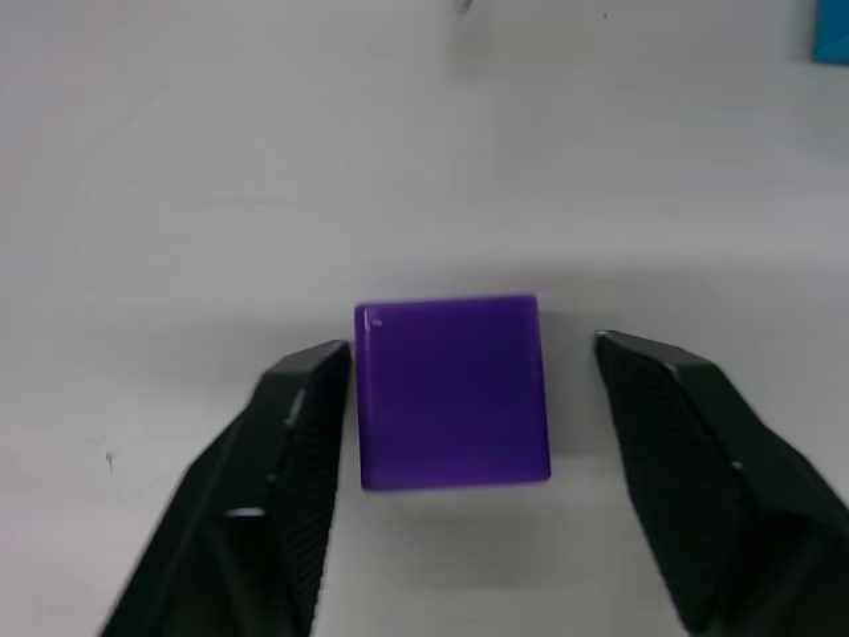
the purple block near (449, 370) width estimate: 3 centimeters.
